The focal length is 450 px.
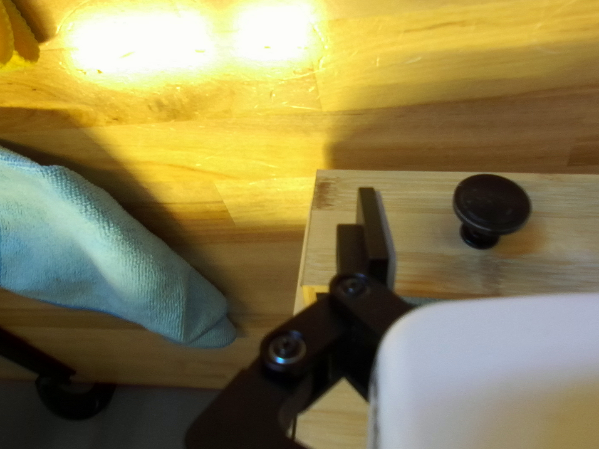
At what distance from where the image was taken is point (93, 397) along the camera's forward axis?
649mm

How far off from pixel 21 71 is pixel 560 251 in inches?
10.11

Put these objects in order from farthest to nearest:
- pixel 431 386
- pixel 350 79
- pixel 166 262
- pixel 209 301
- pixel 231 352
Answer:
pixel 231 352 → pixel 209 301 → pixel 166 262 → pixel 350 79 → pixel 431 386

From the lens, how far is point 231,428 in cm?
8.2

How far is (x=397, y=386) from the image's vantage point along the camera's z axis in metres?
0.065

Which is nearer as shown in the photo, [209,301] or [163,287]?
[163,287]

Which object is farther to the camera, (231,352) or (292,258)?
(231,352)

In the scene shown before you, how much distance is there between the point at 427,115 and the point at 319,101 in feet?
0.170

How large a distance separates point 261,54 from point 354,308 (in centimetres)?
13.7

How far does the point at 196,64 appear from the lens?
0.200 meters

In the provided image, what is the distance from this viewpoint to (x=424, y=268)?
0.564 feet

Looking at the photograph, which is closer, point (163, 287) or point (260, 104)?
point (260, 104)

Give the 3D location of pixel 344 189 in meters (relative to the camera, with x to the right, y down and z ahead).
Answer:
(0.021, -0.017, 0.204)

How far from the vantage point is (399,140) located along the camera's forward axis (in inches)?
8.65

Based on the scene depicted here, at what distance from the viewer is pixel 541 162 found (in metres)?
0.219

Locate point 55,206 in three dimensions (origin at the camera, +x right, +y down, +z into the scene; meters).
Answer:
(-0.143, -0.011, 0.264)

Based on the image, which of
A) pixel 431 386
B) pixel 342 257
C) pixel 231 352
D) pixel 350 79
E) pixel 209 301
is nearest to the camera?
pixel 431 386

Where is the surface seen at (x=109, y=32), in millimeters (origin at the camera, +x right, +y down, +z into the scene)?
(-82, -84, 192)

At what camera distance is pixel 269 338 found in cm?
9.4

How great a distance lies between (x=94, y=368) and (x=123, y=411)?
3.80 inches

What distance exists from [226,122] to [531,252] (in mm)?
154

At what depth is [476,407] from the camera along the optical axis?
61 millimetres

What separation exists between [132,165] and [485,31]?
200mm
